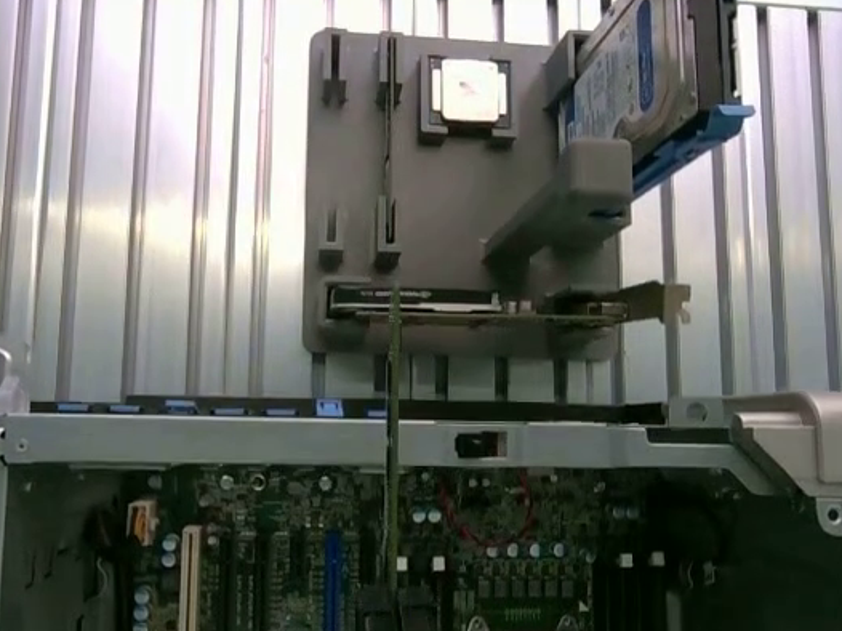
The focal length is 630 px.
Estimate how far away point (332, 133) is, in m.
0.412
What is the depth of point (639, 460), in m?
0.258
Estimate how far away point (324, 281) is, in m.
0.366
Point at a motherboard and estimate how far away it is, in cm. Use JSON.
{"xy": [247, 559], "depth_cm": 37.0}
